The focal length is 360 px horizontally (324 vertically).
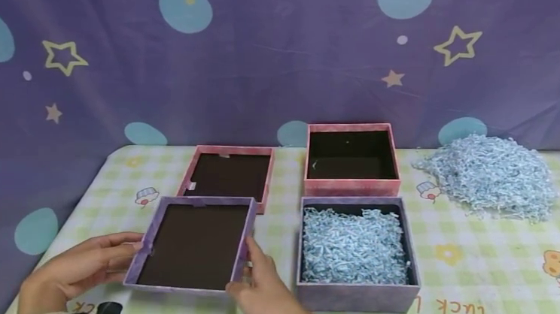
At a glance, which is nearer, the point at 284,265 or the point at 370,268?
the point at 370,268

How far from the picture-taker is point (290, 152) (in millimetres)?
718

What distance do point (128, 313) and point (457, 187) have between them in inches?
21.49

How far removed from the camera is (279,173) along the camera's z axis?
68.9 centimetres

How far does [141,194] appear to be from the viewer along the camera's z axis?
2.198 ft

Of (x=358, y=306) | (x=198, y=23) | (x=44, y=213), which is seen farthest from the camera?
(x=44, y=213)

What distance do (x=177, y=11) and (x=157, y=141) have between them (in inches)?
12.47

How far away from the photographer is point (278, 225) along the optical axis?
594 millimetres

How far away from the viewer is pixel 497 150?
55.5cm

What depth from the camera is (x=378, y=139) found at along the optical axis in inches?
25.59

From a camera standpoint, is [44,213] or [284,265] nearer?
[284,265]

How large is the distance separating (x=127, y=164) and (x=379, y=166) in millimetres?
490

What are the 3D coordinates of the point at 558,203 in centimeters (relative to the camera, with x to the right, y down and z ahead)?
(46.2, 8.6, 56.6)

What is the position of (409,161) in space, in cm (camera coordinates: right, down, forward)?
(24.7, 1.1, 67.2)

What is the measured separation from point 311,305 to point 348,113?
366mm

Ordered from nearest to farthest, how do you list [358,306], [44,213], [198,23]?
[358,306] < [198,23] < [44,213]

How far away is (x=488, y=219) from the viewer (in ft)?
1.839

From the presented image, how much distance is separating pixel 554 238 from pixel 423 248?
0.202 metres

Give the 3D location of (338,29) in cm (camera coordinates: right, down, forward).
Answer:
(8.6, -20.8, 53.0)

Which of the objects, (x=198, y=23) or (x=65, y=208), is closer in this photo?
(x=198, y=23)

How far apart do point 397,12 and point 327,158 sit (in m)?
0.304

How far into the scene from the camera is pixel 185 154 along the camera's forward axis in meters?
0.739

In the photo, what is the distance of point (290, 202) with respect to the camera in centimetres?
63.5
